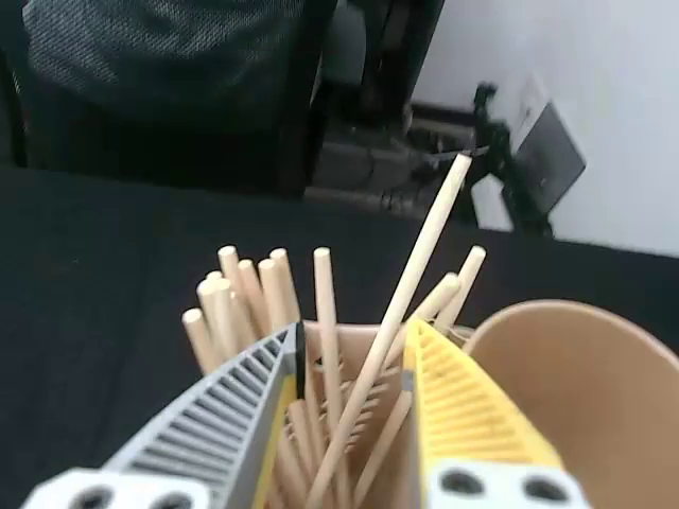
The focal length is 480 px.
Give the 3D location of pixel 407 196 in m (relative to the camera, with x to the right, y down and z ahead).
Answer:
(0.240, -0.155, 1.446)

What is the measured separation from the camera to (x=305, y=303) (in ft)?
1.14

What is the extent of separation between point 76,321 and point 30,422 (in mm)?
65

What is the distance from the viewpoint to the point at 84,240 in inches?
13.76

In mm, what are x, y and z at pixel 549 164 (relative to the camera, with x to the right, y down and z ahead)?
(524, -198, 1148)

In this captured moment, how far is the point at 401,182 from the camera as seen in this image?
4.854 ft

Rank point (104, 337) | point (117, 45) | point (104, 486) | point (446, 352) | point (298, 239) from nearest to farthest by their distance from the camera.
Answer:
point (104, 486)
point (446, 352)
point (104, 337)
point (298, 239)
point (117, 45)

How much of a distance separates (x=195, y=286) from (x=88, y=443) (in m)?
0.12

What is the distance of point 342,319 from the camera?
34.6 centimetres

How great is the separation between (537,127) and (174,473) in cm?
128.8

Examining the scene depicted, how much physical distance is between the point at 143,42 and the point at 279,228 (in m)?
0.27

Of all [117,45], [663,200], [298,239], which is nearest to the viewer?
[298,239]

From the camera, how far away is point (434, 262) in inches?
15.53

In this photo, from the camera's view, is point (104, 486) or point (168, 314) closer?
point (104, 486)

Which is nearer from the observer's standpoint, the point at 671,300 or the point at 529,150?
the point at 671,300

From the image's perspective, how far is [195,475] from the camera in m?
0.08

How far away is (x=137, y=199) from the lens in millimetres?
381

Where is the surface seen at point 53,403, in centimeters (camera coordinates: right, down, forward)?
(-15.8, 8.9, 27.9)

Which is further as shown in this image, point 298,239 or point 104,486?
point 298,239

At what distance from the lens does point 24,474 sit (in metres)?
0.25

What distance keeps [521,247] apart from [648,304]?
0.11 metres

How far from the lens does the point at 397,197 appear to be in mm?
1435

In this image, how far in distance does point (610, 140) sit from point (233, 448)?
41.98 inches
